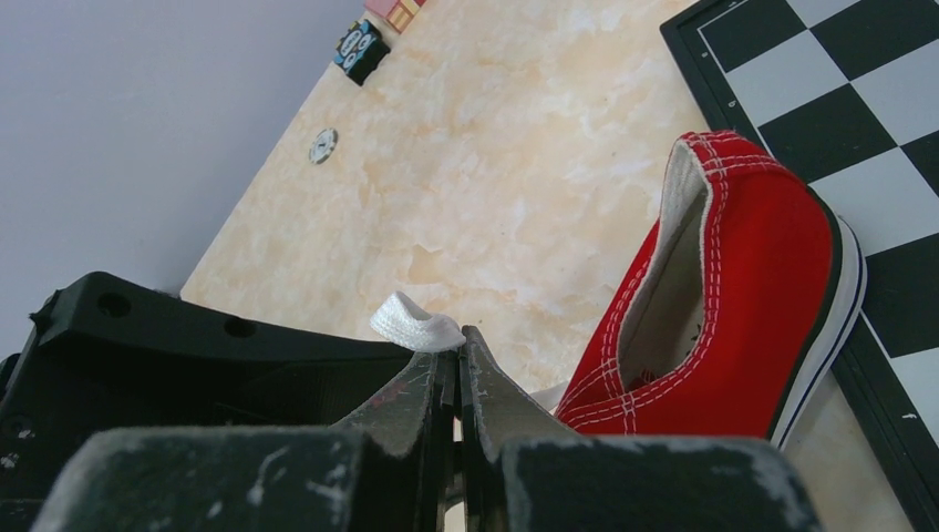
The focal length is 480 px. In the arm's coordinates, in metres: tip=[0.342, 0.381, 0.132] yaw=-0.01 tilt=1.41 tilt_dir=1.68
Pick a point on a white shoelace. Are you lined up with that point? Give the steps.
White shoelace: pixel (415, 329)
Where the gripper would land if lowered straight down: (456, 335)
Gap right in the picture ~ 0.002 m
Gap up in the picture ~ -0.005 m
Picture right, in the arm's axes = (cos(yaw), sin(yaw)) = (cos(-0.01), sin(-0.01)) = (1.000, -0.010)
Picture up, in the arm's axes = (-sin(yaw), cos(yaw)) = (0.010, 1.000)
Move = gap right * picture right + gap up * picture up = 0.002 * (1.000, -0.010) + (-0.005) * (0.010, 1.000) = (0.002, -0.005) m
Goal = tip + move = (0.342, 0.381) + (0.002, -0.005) = (0.344, 0.376) m
Distance to move = sqrt(0.002**2 + (-0.005)**2) = 0.005 m
Lined up (within 0.02 m)? 0.005 < 0.02, so yes
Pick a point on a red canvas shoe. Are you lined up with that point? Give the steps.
Red canvas shoe: pixel (729, 320)
Where the gripper would land if lowered straight down: (456, 335)
Gap right in the picture ~ 0.072 m
Gap up in the picture ~ 0.002 m
Picture right, in the arm's axes = (cos(yaw), sin(yaw)) = (cos(-0.01), sin(-0.01)) = (1.000, -0.010)
Picture up, in the arm's axes = (-sin(yaw), cos(yaw)) = (0.010, 1.000)
Move = gap right * picture right + gap up * picture up = 0.072 * (1.000, -0.010) + 0.002 * (0.010, 1.000) = (0.072, 0.001) m
Goal = tip + move = (0.342, 0.381) + (0.072, 0.001) = (0.414, 0.382) m
Distance to move = sqrt(0.072**2 + 0.001**2) = 0.072 m
Lined up (within 0.02 m)? 0.072 >= 0.02, so no
